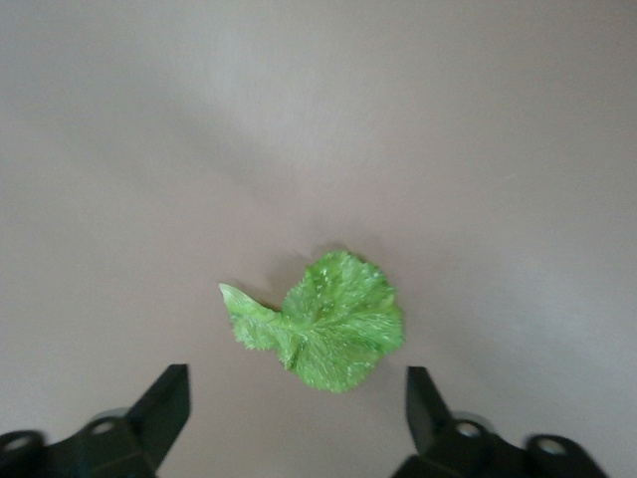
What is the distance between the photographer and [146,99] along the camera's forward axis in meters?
0.345

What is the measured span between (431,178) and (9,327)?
0.446 m

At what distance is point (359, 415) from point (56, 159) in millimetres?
379

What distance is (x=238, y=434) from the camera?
1.268ft

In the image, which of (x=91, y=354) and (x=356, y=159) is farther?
(x=91, y=354)

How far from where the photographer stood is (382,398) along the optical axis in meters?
0.364

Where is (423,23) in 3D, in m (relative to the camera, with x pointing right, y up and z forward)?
(0.083, 0.179, 0.311)

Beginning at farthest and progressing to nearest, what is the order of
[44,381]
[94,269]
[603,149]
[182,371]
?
[44,381] → [94,269] → [603,149] → [182,371]

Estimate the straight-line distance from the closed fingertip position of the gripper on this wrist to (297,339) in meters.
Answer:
0.196

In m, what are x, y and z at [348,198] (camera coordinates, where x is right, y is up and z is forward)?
(0.024, 0.039, 0.339)

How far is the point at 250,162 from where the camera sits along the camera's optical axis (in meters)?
0.344

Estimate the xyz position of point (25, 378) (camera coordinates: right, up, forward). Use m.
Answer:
(-0.312, -0.143, 0.404)

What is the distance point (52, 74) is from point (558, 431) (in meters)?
0.568

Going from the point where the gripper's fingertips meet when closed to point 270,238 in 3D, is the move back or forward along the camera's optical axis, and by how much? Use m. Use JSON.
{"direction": "forward", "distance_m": 0.188}

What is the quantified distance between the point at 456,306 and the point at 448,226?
72 millimetres

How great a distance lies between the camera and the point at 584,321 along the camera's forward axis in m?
0.333

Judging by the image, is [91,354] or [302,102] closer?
[302,102]

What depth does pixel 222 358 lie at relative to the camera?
376 mm

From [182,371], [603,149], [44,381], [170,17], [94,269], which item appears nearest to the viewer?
[182,371]

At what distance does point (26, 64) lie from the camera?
13.85 inches

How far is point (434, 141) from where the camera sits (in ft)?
1.064

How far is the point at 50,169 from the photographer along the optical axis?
36.5cm

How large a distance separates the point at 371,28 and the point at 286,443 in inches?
15.36

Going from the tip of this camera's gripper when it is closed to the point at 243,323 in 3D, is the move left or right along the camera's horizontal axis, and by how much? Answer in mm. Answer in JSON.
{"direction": "left", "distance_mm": 63}

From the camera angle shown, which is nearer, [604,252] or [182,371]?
[182,371]

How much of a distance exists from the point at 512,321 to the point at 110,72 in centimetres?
42.2

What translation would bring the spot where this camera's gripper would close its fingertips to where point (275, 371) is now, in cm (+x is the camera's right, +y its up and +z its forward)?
(-3.5, -6.2, 20.8)
